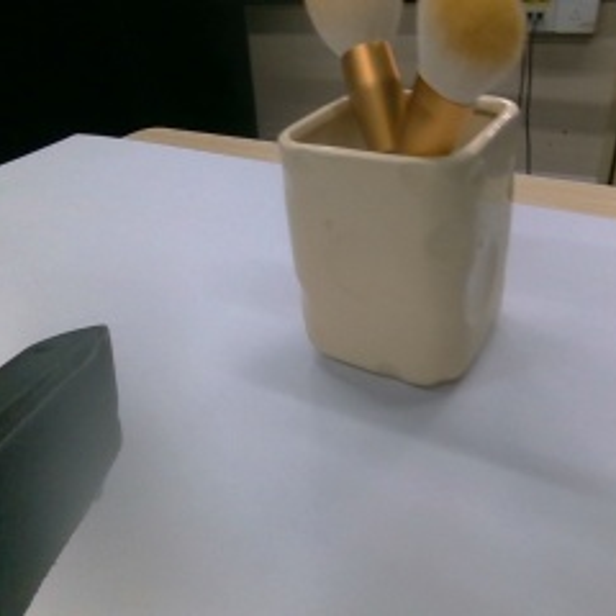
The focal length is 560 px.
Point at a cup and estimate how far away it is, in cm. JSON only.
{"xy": [399, 219], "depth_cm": 20.2}
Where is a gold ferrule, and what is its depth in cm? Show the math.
Pixel: (437, 116)
Endpoints: (405, 112), (457, 140)
Size in pixels = √((457 - 405)² + (140 - 112)²) = 59 px
Physical size ≈ 2.0 cm
Depth = focal length × physical size / size in pixels = 560 × 2.0 / 59 = 19.0 cm
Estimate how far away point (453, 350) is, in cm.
23.6
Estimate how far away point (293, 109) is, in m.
1.65
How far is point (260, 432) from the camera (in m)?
0.24
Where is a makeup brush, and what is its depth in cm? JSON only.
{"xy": [376, 98], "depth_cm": 23.9}
